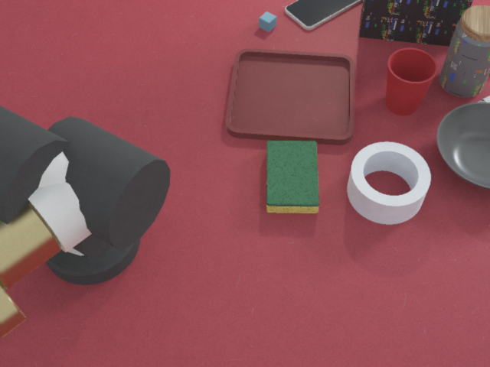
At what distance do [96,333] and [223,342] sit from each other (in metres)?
0.162

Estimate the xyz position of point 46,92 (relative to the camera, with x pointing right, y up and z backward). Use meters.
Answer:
(-0.323, 0.148, -1.036)

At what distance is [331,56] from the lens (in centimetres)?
105.5

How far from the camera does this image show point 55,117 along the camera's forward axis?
3.303 ft

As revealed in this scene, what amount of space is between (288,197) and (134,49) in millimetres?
408

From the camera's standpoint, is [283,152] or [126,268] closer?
[126,268]

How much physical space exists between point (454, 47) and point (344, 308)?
43.4 cm

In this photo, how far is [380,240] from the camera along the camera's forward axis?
34.42 inches

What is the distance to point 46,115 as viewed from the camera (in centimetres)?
100.9

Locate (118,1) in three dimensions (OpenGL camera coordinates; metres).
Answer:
(-0.231, 0.333, -1.161)

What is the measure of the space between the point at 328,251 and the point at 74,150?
391 millimetres

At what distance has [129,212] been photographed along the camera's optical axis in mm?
632

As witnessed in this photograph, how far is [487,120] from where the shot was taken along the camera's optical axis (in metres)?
0.967

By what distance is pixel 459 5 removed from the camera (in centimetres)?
101.2

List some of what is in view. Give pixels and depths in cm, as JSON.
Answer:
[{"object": "tray", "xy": [292, 96], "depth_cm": 102.1}, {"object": "cube", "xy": [267, 21], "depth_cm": 109.3}]

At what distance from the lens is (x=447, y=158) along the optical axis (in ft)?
3.045

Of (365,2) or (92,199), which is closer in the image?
(92,199)
